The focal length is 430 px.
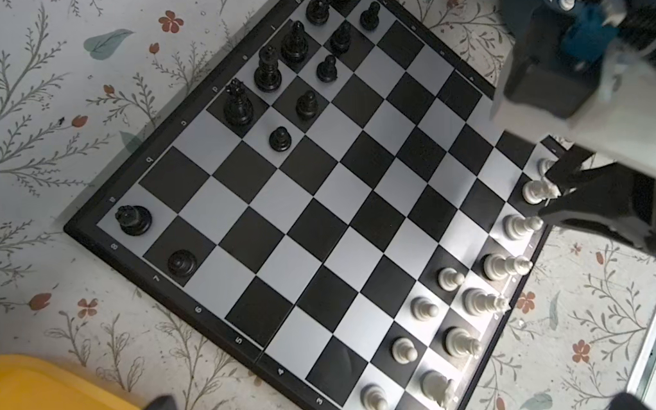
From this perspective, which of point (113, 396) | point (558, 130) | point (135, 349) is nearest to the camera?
point (558, 130)

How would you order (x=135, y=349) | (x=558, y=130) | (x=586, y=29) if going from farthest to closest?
(x=135, y=349)
(x=558, y=130)
(x=586, y=29)

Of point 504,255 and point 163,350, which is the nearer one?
point 163,350

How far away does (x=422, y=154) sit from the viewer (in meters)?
0.338

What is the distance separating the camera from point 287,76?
1.087ft

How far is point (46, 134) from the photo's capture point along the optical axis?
1.042 ft

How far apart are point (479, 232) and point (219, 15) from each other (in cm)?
26.1

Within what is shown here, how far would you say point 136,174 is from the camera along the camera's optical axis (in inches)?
12.04

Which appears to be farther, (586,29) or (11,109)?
(11,109)

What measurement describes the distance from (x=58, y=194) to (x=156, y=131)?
0.234 ft

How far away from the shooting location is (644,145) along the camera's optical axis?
0.161 metres

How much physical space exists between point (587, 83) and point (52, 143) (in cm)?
32.6

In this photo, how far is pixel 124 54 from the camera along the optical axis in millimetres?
333

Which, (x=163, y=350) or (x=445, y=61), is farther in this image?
(x=445, y=61)

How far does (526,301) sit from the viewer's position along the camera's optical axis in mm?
350

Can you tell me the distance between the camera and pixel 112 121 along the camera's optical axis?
12.79 inches

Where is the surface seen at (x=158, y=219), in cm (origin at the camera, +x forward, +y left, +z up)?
(30.4, 10.7, -0.8)

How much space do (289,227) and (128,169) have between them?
11.0 centimetres

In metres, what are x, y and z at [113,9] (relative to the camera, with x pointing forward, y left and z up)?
(0.336, 0.154, 0.136)

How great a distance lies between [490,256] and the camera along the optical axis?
1.071 ft

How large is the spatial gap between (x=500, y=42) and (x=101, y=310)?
379mm

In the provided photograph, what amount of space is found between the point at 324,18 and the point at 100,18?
16.1 centimetres

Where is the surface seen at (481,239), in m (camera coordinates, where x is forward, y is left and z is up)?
(0.334, -0.124, -0.025)
